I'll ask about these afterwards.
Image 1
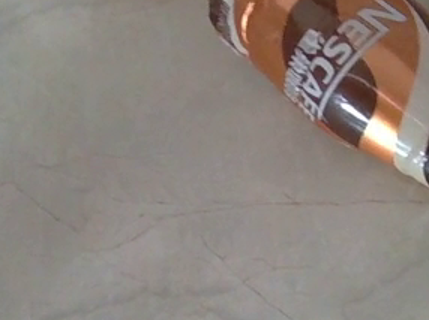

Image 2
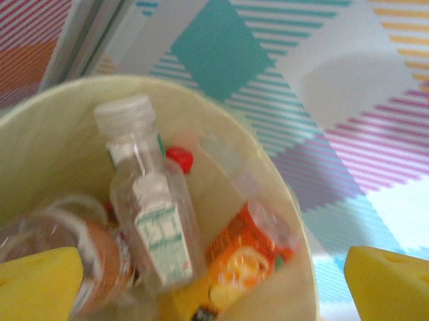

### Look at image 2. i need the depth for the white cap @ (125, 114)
0.180 m

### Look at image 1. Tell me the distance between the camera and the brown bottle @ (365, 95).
0.201 m

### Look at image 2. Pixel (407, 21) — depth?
0.200 m

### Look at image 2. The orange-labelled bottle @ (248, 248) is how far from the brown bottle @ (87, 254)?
0.124 m

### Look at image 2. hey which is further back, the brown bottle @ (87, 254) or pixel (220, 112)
Pixel (220, 112)

